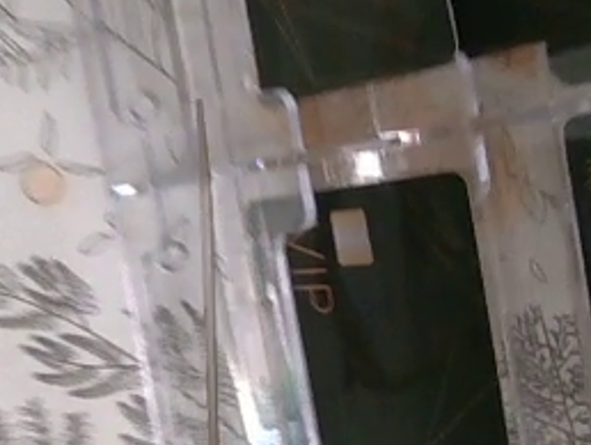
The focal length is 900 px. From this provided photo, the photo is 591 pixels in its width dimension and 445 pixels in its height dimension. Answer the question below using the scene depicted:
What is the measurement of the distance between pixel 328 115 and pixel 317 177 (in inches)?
0.49

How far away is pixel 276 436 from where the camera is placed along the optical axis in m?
0.224

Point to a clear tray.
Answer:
(566,83)

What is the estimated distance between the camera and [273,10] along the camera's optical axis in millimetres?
186

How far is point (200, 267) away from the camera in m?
0.218

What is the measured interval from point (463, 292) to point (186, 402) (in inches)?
3.30

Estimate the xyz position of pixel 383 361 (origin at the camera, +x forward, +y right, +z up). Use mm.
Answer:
(175, 17, -27)

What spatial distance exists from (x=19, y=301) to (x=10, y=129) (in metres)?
0.040

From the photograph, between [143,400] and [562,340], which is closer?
[562,340]

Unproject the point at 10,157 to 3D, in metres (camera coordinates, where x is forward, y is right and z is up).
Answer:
(0.203, -0.066, 0.015)

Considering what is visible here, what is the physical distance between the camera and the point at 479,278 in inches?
6.40

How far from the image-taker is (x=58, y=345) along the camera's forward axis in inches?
8.16

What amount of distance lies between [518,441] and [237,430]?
0.252 ft

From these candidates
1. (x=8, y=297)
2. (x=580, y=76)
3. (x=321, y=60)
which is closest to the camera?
(x=580, y=76)

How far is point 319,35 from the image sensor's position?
178 millimetres

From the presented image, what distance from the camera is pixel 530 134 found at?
16.4 cm

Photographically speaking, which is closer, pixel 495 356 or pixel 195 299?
pixel 495 356

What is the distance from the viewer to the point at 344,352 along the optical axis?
18.1cm
